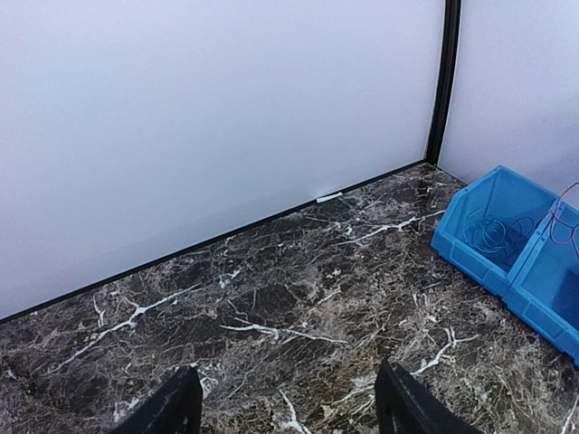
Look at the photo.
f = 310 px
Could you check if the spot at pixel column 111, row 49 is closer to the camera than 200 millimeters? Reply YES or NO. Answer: NO
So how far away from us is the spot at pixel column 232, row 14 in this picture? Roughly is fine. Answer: 384 millimeters
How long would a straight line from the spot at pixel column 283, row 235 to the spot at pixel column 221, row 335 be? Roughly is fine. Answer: 221 millimeters
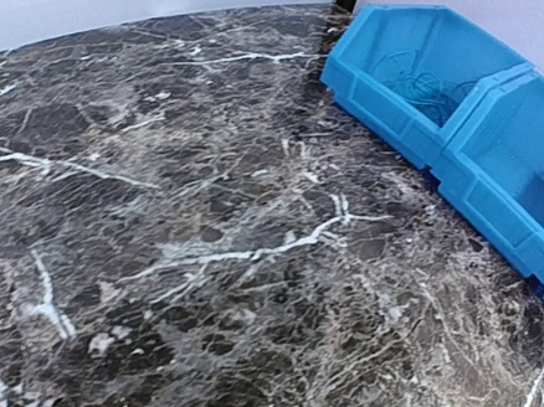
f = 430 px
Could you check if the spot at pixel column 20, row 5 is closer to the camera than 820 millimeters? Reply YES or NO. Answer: YES
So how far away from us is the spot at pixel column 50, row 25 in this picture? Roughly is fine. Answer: 449 millimeters
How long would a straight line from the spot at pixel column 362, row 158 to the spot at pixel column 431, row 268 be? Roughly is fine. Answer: 129 millimeters
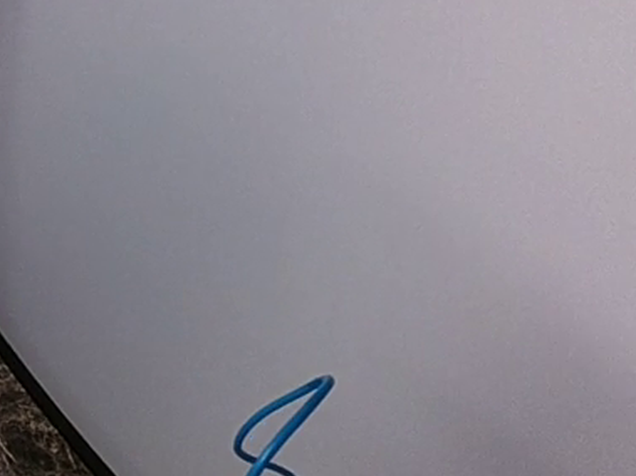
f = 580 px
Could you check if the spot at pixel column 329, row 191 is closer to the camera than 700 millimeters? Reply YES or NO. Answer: YES
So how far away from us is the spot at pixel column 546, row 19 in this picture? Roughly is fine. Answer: 364 millimeters
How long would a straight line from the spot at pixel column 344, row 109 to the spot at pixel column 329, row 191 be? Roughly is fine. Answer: 68 millimeters
